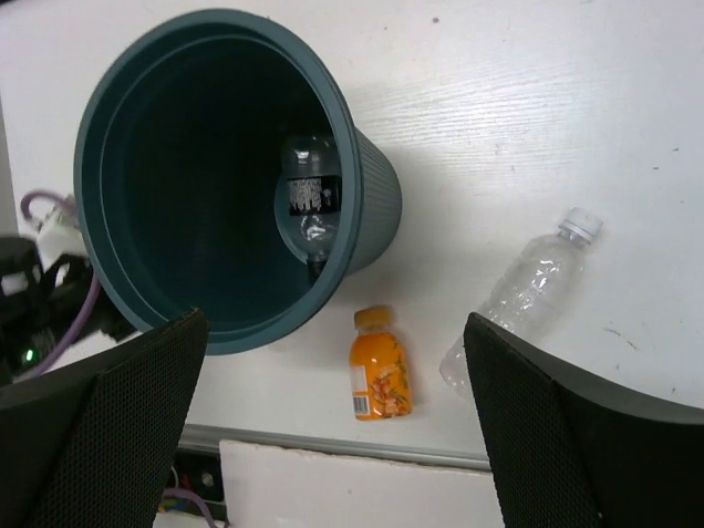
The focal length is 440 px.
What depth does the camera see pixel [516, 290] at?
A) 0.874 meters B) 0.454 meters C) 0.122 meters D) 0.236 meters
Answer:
B)
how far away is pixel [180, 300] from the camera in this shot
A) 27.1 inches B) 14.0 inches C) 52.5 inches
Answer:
B)
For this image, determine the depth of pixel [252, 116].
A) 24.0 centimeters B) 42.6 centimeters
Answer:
B)
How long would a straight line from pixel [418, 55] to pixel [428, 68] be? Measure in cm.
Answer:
1.8 centimeters
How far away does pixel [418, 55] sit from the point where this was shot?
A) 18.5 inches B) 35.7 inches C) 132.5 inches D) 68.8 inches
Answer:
A)
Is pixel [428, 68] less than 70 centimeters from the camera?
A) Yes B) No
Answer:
A)
